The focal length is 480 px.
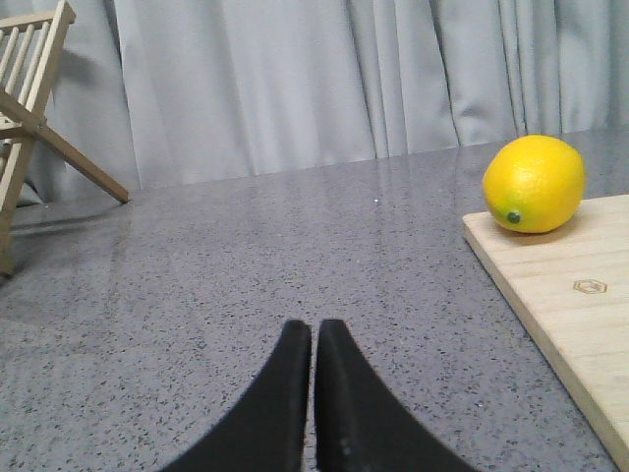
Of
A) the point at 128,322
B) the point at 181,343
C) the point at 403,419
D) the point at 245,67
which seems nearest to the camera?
the point at 403,419

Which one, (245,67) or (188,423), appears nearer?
(188,423)

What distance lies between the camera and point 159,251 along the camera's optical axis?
0.50 m

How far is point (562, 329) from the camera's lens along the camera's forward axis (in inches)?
9.69

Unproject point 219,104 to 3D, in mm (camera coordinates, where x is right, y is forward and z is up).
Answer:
(-141, 719, 165)

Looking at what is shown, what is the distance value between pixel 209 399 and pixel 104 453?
0.181 ft

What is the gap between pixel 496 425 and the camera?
219 millimetres

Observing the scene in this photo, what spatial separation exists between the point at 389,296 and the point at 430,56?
458mm

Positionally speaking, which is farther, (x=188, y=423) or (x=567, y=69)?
(x=567, y=69)

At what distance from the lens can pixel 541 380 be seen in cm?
24.0

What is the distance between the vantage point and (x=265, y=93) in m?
0.73

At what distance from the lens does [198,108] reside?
0.72 meters

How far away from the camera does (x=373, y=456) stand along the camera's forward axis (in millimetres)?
63

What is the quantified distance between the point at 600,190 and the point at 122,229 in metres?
0.53

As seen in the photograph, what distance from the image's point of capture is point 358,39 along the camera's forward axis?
2.274 ft

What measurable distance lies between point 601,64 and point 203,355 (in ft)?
2.17

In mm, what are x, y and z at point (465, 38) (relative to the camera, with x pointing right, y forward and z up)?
(208, 675, 245)
